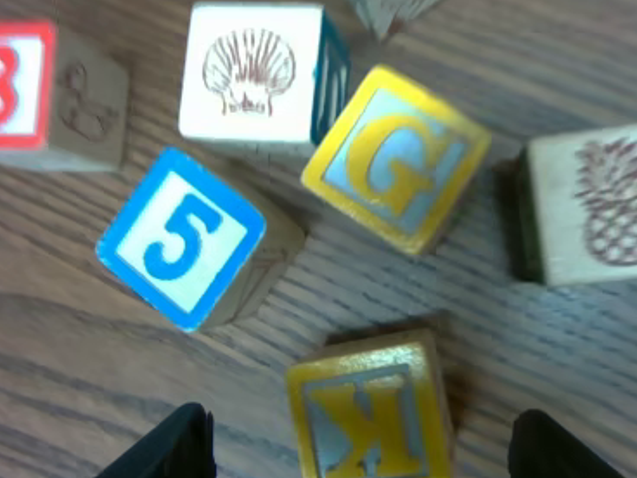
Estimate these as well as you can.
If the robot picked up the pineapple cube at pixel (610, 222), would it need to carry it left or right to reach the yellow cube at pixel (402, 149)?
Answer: Left
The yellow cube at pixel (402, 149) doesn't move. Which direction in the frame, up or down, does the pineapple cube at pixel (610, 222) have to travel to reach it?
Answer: Up
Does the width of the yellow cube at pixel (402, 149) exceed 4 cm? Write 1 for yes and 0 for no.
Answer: 0
